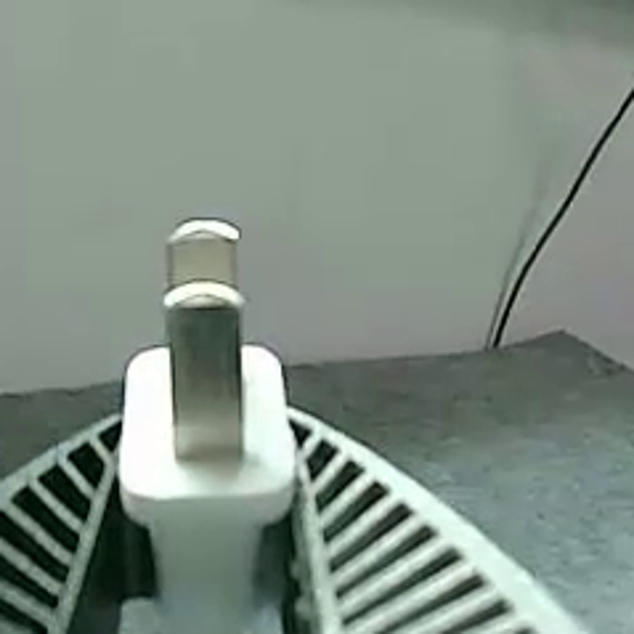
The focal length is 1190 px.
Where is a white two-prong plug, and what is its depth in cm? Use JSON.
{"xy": [202, 407], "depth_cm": 11.3}
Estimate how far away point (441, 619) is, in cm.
9.3
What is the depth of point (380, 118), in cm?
64.5
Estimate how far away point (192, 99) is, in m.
0.565
